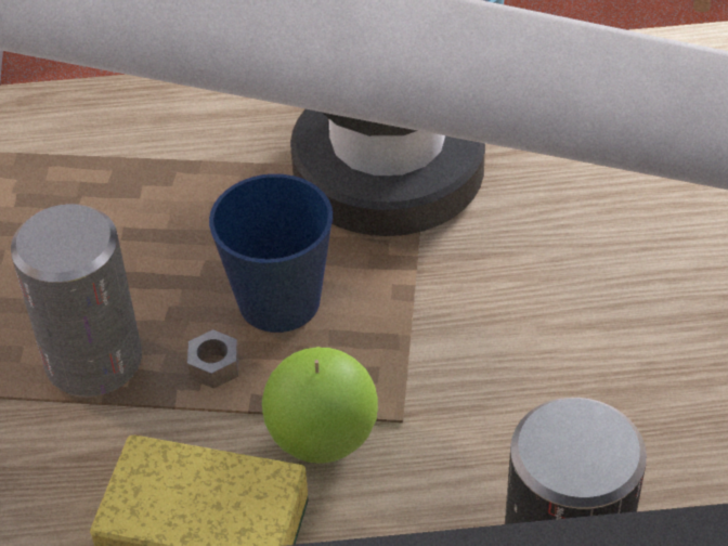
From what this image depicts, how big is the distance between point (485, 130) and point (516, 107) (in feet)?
0.040

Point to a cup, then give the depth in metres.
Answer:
(273, 232), 1.046 metres

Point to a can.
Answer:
[574,463]

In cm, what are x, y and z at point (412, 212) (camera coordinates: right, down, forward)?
(3.4, -4.2, 107.3)

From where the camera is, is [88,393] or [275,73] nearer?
[275,73]

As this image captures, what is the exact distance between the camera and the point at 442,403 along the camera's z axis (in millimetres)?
995

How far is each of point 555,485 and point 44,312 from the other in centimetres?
33.6

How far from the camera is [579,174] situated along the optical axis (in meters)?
1.134

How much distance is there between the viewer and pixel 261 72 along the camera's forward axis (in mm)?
427

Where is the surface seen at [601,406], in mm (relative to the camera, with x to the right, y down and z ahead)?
(133, 75, 853)

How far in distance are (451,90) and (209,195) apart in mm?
708

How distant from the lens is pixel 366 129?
1028mm

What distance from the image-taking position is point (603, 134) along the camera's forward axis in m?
0.442

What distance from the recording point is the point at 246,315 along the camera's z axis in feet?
3.390

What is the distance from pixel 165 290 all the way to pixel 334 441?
8.14 inches

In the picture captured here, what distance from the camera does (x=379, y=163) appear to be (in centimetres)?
107.6

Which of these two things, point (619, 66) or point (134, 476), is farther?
point (134, 476)

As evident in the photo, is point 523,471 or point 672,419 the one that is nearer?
point 523,471

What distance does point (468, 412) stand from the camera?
98.9 cm
